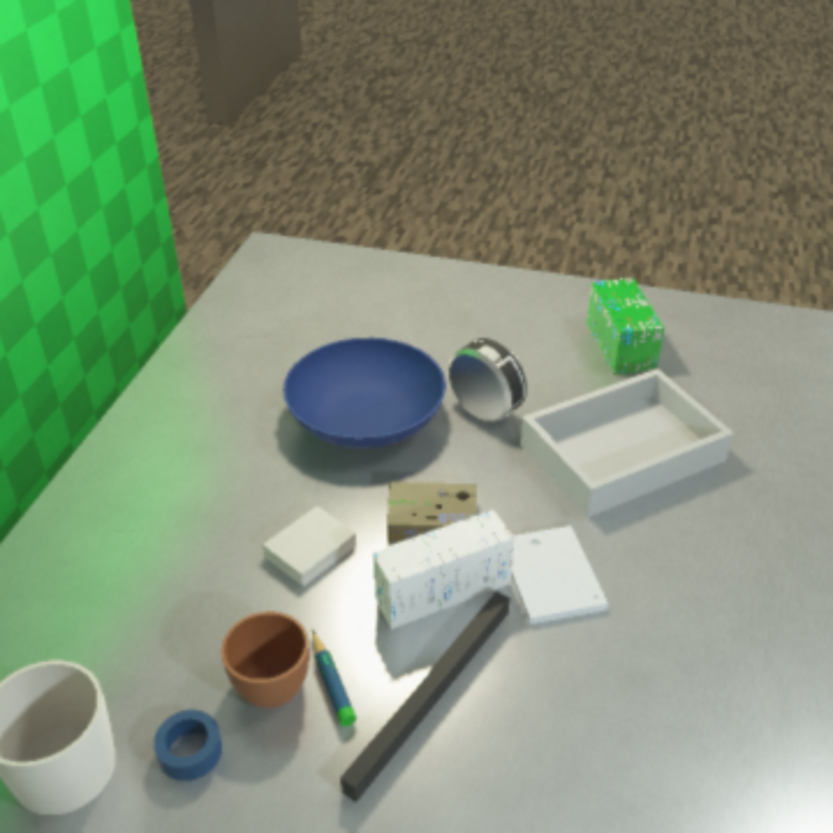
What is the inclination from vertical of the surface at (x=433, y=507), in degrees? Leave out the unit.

90

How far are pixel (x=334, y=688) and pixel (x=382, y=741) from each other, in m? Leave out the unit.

0.07

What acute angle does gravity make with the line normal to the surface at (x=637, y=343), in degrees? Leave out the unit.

89

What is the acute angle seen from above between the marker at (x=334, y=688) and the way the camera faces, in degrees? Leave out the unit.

22

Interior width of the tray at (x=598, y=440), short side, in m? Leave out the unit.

0.10

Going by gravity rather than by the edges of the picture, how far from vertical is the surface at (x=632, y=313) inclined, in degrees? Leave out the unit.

90

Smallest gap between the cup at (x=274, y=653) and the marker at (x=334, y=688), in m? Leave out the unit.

0.01

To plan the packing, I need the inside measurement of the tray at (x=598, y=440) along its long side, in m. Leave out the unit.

0.16

